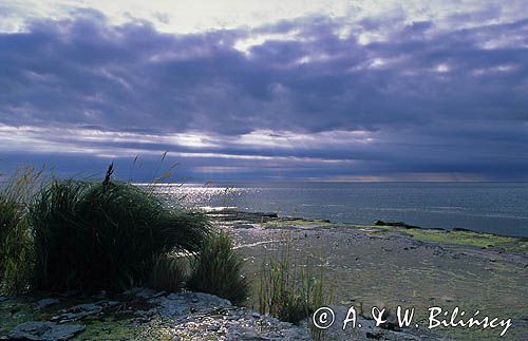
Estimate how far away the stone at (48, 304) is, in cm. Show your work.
Edges: (36, 307), (58, 299)
Actual size ≈ 30.3 cm
Size in pixels = sqrt((58 - 36)^2 + (307 - 299)^2) = 23 px
Focal length ≈ 450 px
Distance from the camera = focal length * actual size / size in pixels = 450 * 30.3 / 23 = 592.8 cm
